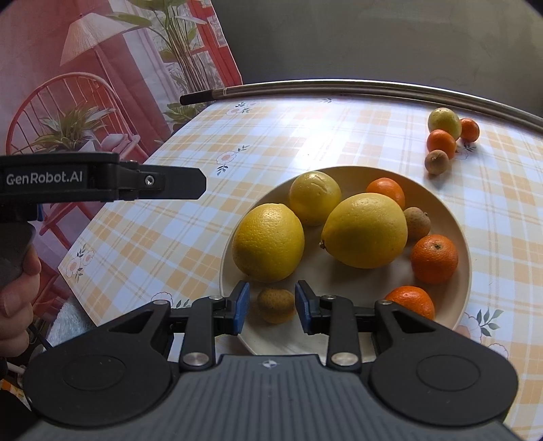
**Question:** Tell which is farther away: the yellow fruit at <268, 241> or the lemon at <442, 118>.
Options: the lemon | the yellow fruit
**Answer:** the lemon

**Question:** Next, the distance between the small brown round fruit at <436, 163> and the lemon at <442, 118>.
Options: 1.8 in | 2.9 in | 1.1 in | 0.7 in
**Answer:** 2.9 in

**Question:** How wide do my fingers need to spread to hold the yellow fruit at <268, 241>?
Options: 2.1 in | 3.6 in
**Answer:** 2.1 in

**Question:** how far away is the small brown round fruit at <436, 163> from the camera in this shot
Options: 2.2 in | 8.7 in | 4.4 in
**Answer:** 8.7 in

